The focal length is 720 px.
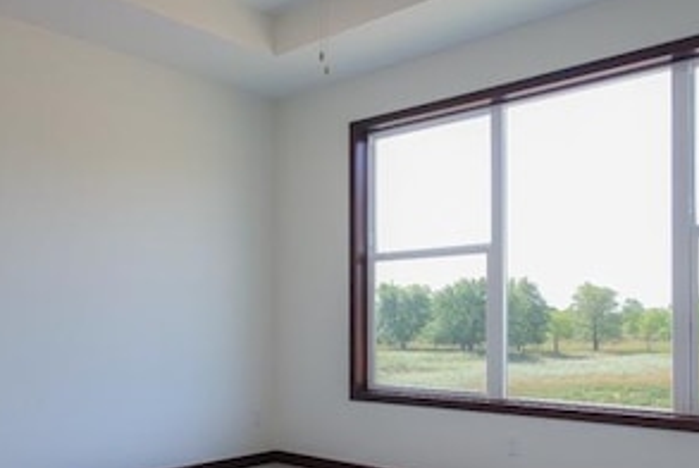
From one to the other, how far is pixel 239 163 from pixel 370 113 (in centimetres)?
107

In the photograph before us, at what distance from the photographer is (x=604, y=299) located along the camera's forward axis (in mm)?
4160

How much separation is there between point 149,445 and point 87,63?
8.20 ft

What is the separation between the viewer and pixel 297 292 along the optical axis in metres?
5.54

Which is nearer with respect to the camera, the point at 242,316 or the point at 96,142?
the point at 96,142

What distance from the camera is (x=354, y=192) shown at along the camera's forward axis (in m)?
5.28

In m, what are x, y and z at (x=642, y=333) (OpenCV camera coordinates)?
(1.57, 0.55, 3.99)

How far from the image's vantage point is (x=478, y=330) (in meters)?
4.66

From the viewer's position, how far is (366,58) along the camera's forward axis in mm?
4944

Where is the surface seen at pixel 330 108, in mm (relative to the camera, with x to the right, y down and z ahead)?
(-158, -912, 5478)

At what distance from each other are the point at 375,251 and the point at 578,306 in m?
1.55

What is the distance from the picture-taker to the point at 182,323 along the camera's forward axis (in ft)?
16.3

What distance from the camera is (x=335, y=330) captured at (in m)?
5.26

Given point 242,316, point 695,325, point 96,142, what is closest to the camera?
point 695,325

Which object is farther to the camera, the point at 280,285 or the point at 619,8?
the point at 280,285

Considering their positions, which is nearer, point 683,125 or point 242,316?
point 683,125

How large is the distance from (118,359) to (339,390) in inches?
63.1

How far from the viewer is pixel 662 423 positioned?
3756 mm

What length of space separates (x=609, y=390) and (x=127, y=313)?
2980 millimetres

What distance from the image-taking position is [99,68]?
4617mm

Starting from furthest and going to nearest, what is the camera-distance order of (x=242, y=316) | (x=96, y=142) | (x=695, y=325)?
(x=242, y=316)
(x=96, y=142)
(x=695, y=325)

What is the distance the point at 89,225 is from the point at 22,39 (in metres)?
1.15

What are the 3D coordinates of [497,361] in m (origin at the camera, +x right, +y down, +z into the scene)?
(0.91, 0.81, 4.52)
